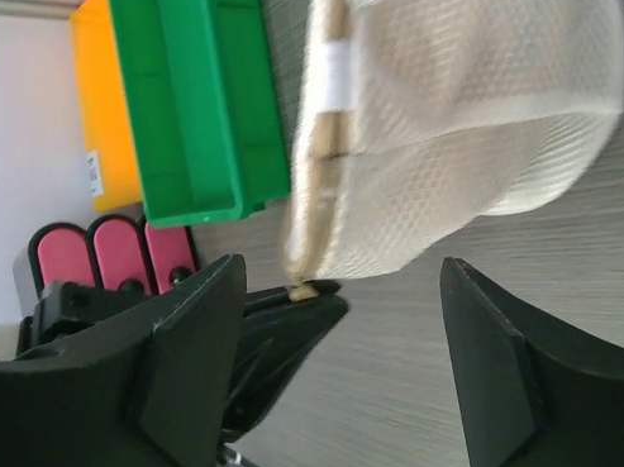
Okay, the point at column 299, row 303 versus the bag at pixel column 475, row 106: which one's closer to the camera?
The bag at pixel column 475, row 106.

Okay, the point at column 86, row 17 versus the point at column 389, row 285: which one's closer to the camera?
The point at column 389, row 285.

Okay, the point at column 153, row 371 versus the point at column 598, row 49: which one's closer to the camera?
The point at column 153, row 371.

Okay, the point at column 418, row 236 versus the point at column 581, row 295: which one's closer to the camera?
The point at column 418, row 236.

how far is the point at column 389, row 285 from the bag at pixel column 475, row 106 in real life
About 0.221 m.

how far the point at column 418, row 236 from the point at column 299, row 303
About 0.062 m.

